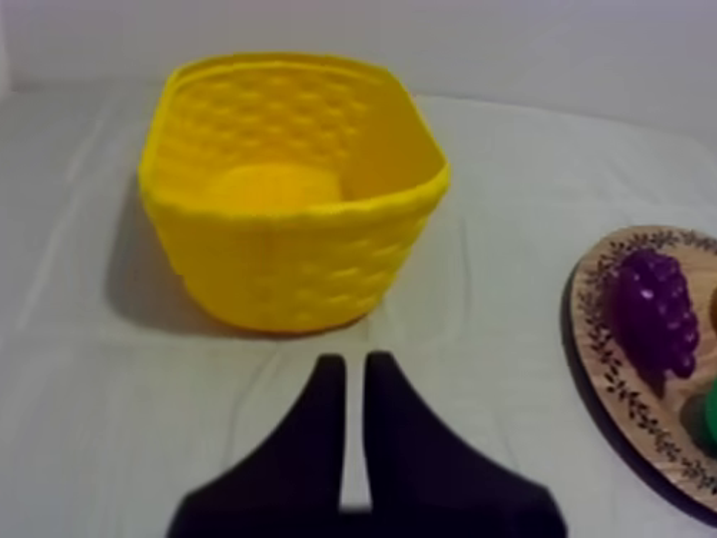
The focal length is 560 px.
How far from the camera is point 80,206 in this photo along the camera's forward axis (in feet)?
1.54

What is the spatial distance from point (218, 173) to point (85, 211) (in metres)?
0.13

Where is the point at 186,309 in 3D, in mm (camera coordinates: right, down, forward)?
(-123, 29, 385)

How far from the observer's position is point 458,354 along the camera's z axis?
14.64 inches

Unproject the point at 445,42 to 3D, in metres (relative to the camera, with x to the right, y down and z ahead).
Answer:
(0.112, -0.290, 0.661)

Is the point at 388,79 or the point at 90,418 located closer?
the point at 90,418

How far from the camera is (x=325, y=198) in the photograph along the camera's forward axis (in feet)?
1.62

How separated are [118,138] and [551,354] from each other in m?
0.50

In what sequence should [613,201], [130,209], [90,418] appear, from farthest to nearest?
1. [613,201]
2. [130,209]
3. [90,418]

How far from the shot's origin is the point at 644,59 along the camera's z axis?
0.67 metres

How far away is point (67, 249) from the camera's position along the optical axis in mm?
425

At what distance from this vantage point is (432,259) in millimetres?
449

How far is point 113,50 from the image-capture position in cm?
63.3

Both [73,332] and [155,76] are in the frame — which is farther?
[155,76]

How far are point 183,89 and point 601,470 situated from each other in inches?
16.36

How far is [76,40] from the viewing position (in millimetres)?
616

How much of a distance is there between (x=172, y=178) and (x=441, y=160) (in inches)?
7.96

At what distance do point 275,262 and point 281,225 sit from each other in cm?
3.0

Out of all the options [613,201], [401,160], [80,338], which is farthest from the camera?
[613,201]

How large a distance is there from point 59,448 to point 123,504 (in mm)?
59

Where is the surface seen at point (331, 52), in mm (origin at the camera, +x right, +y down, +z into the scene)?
(-34, -274, 662)

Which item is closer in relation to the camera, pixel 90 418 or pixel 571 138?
pixel 90 418

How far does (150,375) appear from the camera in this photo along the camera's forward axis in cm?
33.6
